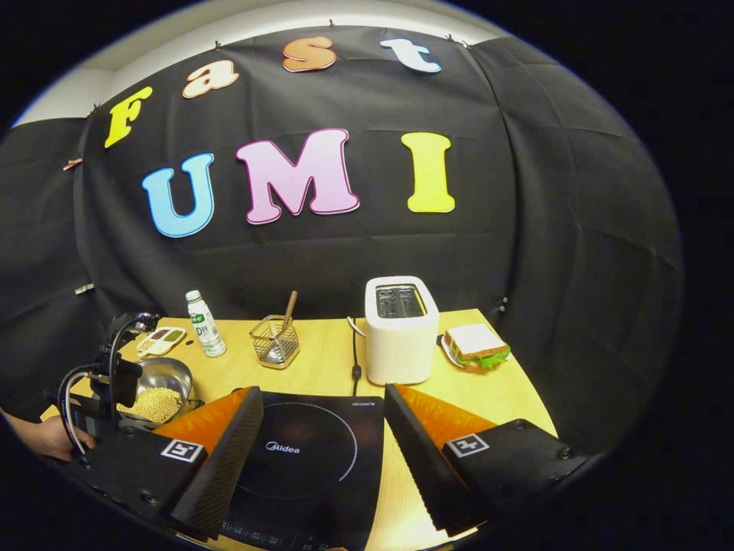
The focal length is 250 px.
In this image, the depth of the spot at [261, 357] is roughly 50.0 cm.
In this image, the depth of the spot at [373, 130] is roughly 67.4 cm.
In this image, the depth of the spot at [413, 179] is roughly 73.5 cm.
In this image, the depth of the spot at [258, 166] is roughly 67.4 cm.
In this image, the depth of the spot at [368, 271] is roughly 82.0 cm.
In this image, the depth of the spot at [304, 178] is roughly 70.5 cm.
